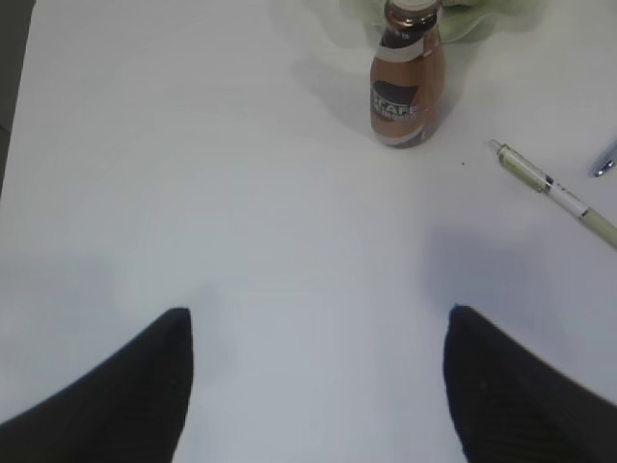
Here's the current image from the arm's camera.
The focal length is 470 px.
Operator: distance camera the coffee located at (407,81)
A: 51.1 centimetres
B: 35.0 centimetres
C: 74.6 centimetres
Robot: B
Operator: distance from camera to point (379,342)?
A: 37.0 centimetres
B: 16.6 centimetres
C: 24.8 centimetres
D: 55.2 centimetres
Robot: A
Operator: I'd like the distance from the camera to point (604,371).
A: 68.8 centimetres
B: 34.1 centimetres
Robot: B
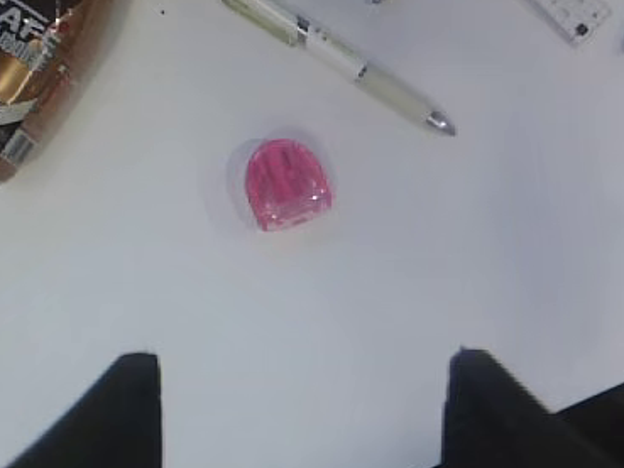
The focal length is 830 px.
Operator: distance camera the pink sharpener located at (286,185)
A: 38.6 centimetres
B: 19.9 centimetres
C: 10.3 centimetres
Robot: A
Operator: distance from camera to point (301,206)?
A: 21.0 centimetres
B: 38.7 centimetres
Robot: B
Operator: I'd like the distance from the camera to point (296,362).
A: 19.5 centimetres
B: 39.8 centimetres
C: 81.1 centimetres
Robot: B
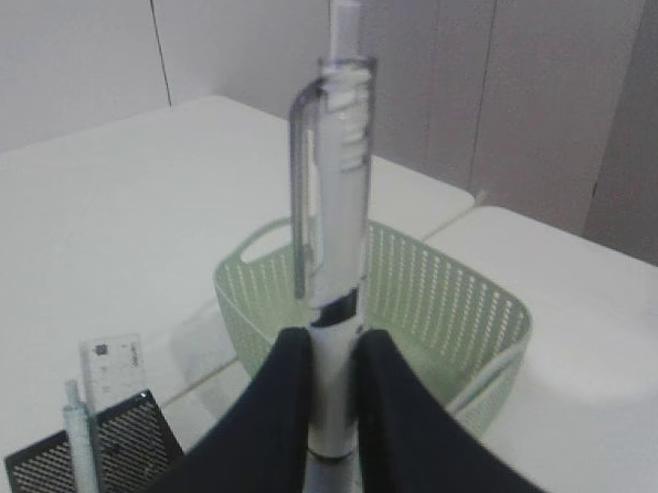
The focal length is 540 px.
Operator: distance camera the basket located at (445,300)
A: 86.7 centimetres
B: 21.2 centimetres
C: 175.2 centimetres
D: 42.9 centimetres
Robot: D
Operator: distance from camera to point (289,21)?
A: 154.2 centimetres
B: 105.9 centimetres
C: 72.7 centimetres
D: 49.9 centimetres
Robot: B
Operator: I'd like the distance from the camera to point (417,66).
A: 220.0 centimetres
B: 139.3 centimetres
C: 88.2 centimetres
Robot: B
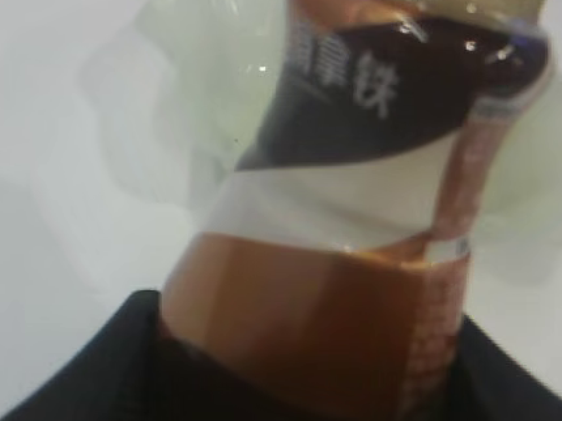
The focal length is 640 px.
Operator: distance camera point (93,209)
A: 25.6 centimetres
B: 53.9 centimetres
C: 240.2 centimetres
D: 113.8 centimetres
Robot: A
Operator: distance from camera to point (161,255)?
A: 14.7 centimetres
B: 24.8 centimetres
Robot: B
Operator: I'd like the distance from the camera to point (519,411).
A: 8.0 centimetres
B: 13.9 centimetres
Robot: A
